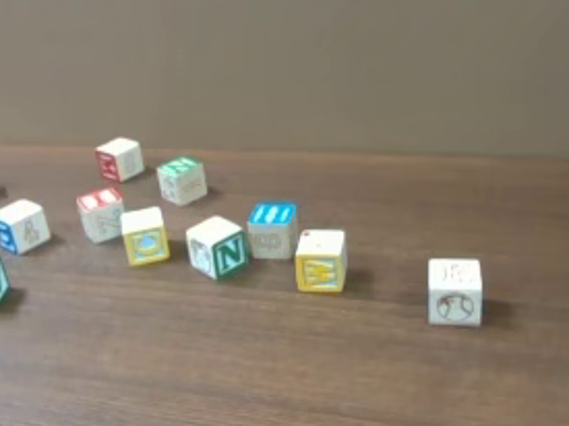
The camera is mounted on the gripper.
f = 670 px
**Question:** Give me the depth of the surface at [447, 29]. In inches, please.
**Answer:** Roughly 22.5 in.

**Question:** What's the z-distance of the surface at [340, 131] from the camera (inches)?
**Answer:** The camera is 25.5 in from the surface at [340, 131].

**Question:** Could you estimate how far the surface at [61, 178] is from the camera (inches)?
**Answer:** About 25.8 in from the camera.

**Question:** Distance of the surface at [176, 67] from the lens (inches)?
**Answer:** Approximately 26.1 in.

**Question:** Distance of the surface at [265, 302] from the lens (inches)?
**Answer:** Maybe 17.5 in.

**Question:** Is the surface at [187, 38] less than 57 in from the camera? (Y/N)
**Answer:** Y

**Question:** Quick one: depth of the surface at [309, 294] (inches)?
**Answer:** It's 17.6 in away.

